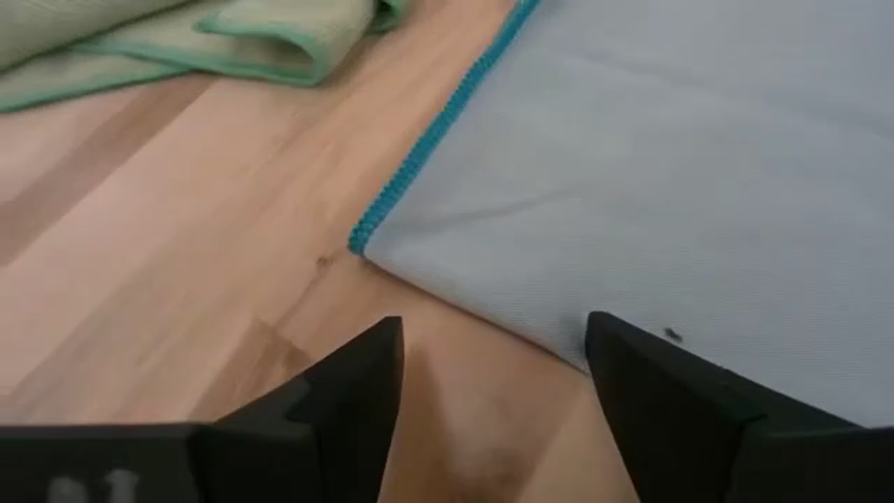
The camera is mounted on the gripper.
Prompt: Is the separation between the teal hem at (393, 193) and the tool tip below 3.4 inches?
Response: Yes.

